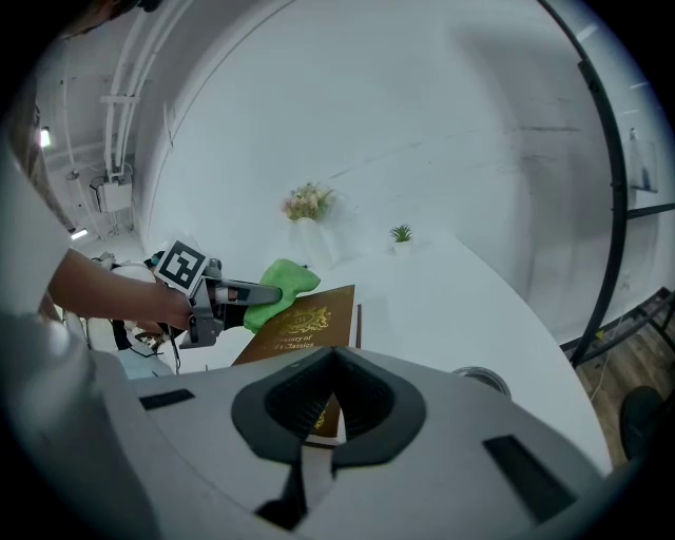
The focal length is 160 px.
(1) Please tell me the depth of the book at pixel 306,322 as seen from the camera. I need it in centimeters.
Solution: 21.2cm.
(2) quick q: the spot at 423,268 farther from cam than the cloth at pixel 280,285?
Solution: Yes.
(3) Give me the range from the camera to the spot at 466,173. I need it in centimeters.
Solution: 36.4cm.
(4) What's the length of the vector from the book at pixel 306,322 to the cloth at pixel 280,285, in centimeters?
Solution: 9.6cm.
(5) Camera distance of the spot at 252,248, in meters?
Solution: 0.815m.
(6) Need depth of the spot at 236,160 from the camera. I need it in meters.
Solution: 0.631m.
